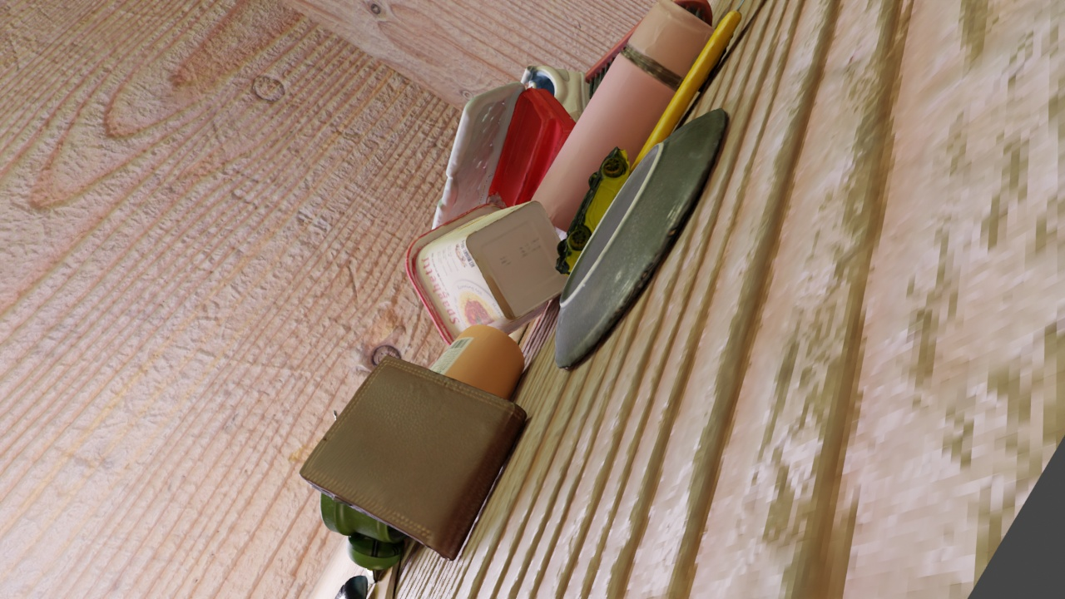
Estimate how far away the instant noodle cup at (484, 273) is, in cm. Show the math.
Edge pixels: (421, 301), (558, 234)
Physical span ≈ 13.1 cm
Apparent span = √((558 - 421)² + (301 - 234)²) = 153 px
Focal length ≈ 760 px
Distance = focal length × physical span / apparent span = 760 × 13.1 / 153 = 65.1 cm
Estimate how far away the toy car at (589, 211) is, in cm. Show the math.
Edge pixels: (625, 152), (556, 267)
Physical span ≈ 10.0 cm
Apparent span = √((625 - 556)² + (267 - 152)²) = 134 px
Distance = focal length × physical span / apparent span = 760 × 10.0 / 134 = 56.7 cm
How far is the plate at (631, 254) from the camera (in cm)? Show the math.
Edge pixels: (716, 108), (557, 366)
Physical span ≈ 18.1 cm
Apparent span = √((716 - 557)² + (366 - 108)²) = 303 px
Distance = focal length × physical span / apparent span = 760 × 18.1 / 303 = 45.4 cm
